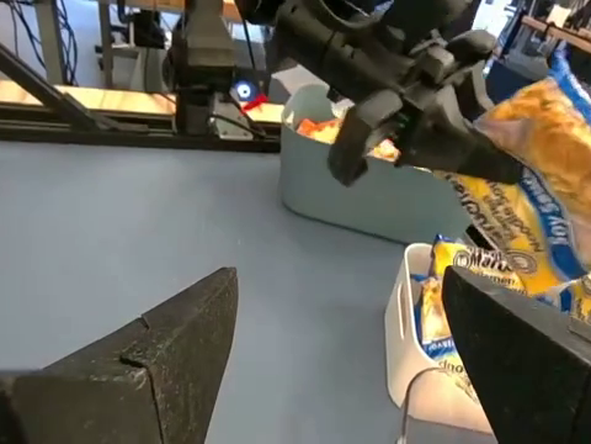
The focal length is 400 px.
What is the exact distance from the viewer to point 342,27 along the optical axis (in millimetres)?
271

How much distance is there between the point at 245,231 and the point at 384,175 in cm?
17.2

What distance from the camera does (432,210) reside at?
46.2 centimetres

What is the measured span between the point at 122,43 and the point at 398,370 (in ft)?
8.728

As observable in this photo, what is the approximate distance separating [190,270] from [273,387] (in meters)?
0.148

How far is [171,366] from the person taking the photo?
68 mm

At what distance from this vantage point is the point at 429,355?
0.985 ft

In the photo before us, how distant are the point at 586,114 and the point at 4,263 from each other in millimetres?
469

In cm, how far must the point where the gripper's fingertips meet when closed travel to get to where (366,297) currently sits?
33.1

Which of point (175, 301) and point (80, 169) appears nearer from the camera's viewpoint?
point (175, 301)

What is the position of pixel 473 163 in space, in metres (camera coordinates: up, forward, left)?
(0.037, 0.250, -0.113)

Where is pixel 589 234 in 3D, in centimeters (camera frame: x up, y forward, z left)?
(-0.8, 23.7, -18.1)

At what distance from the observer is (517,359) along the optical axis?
74 millimetres

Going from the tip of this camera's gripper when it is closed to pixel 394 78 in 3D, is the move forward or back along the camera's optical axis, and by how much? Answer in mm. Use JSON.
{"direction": "forward", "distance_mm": 152}

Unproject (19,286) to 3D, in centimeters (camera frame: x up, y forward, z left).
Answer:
(-5.7, 36.0, 24.1)

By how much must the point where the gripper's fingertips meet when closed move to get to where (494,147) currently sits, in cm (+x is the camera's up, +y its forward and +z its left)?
(6.4, 13.6, -10.9)

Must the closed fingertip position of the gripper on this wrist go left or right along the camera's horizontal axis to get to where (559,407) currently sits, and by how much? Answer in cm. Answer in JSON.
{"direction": "right", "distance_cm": 2.8}

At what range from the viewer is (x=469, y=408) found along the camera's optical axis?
29.9 cm

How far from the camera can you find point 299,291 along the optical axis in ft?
1.367

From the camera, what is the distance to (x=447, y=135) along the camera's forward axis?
24.0 cm

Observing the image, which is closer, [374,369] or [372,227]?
[374,369]

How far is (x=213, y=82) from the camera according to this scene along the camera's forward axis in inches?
21.08

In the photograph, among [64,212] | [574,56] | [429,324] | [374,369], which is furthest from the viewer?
[574,56]

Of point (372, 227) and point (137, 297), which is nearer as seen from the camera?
point (137, 297)

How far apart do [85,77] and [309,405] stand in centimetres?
253.9

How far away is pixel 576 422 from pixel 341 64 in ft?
0.846

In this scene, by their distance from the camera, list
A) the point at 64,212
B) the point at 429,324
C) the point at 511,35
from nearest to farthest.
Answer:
the point at 429,324
the point at 64,212
the point at 511,35
